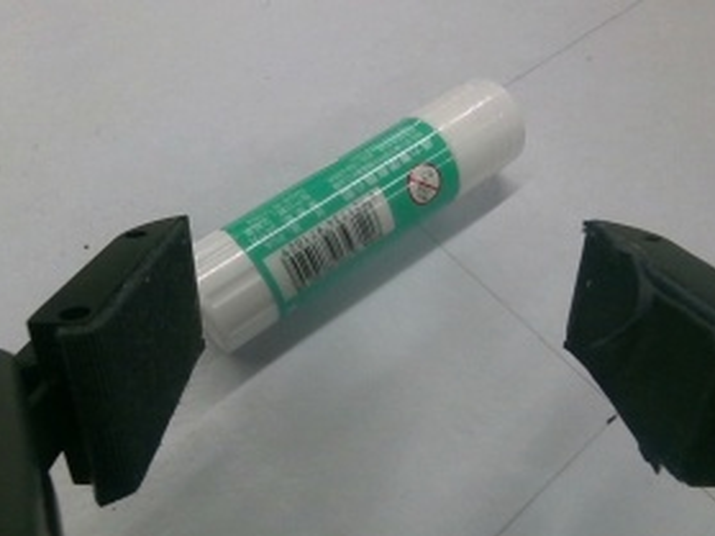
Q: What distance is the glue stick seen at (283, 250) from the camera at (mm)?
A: 123 mm
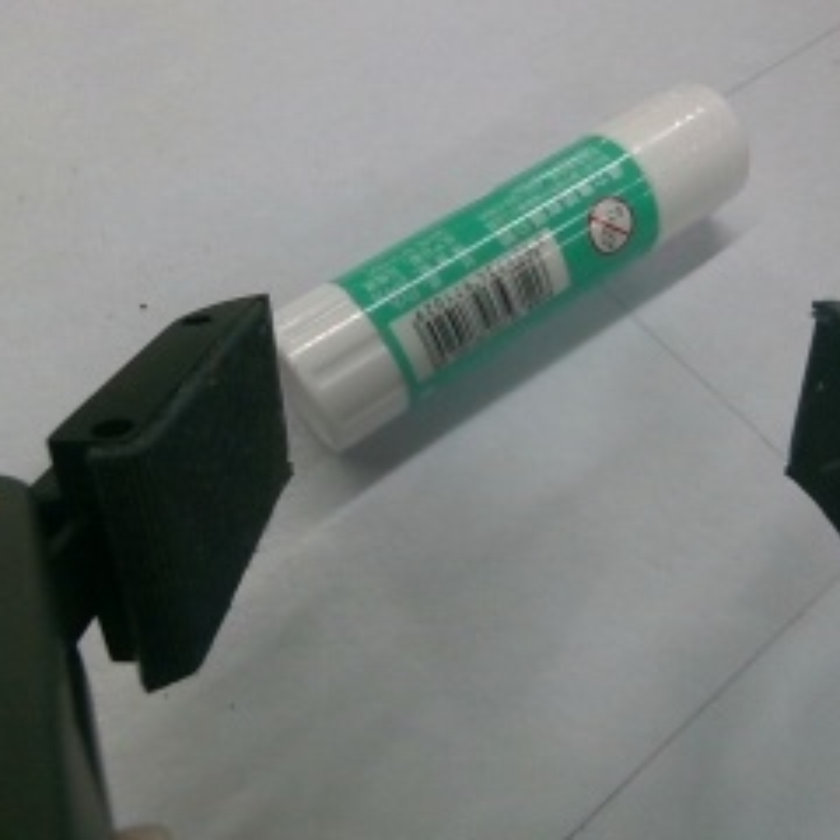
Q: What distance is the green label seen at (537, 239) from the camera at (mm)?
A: 129 mm
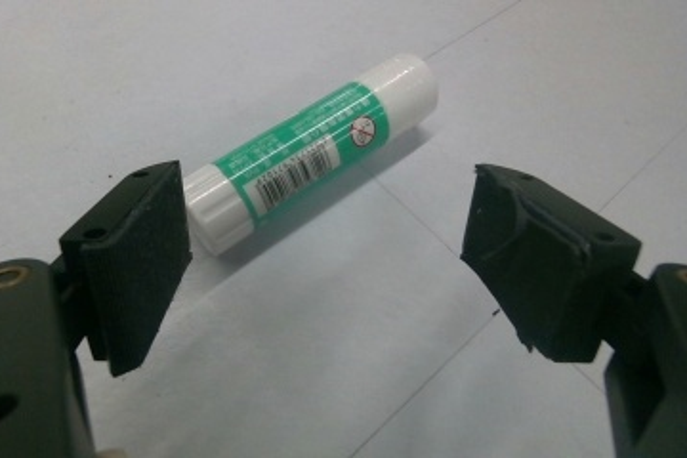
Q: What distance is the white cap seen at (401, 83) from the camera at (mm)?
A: 142 mm
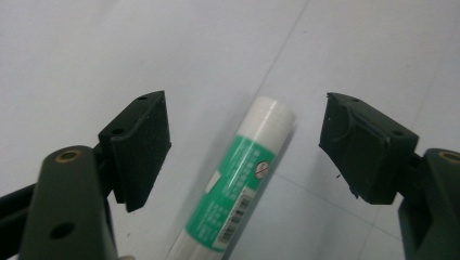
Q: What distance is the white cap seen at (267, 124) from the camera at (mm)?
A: 124 mm
